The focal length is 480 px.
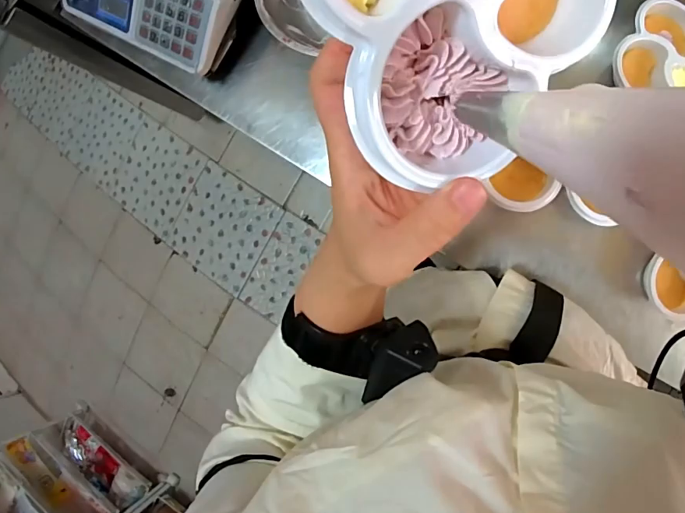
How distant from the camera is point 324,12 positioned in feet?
0.460

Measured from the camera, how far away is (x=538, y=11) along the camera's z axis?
18.9 centimetres

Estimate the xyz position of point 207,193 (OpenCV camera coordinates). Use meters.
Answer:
(-0.401, -0.178, 1.373)

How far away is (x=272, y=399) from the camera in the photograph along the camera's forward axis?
314 millimetres

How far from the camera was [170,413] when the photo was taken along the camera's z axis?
56.18 inches

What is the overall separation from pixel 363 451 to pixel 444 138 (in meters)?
0.143

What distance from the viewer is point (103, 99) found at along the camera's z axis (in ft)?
4.738

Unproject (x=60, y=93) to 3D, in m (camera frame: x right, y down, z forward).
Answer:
(-1.068, -0.550, 1.471)

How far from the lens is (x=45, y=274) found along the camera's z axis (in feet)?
4.848

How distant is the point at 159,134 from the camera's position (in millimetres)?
1389

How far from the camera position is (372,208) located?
0.675 ft

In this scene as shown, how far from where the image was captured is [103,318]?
144.9cm

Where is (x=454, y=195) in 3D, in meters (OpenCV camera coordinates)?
(0.044, -0.024, 0.183)
